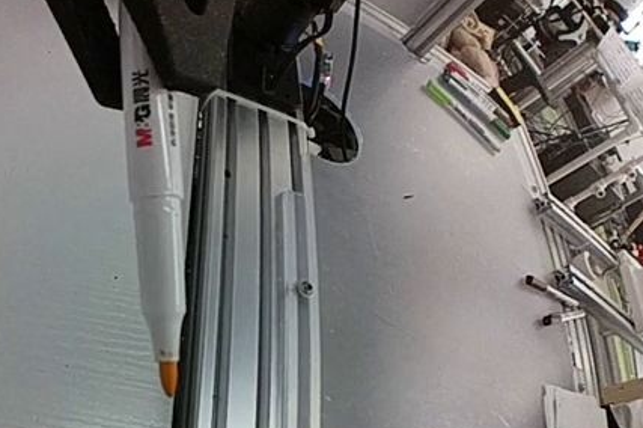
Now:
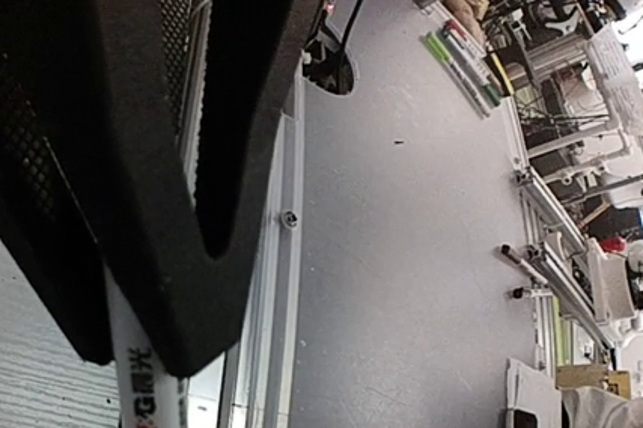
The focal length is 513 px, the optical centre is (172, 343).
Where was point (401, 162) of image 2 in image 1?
[412, 215]
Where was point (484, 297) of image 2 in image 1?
[511, 330]
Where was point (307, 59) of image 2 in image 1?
[311, 133]
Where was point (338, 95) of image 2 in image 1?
[343, 163]
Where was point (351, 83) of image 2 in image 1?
[356, 148]
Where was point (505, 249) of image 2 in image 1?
[529, 279]
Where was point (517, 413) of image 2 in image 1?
out of view
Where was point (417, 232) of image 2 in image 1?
[435, 280]
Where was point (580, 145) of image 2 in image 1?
[611, 153]
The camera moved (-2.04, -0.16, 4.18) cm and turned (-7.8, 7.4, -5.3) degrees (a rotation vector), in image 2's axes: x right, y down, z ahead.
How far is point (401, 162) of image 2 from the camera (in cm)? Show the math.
Match in image 1: (412, 215)
Lens distortion: too large to triangulate
Estimated depth: about 41.2 cm
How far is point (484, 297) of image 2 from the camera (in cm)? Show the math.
Match in image 1: (511, 330)
Lens distortion: too large to triangulate
Estimated depth: about 46.0 cm
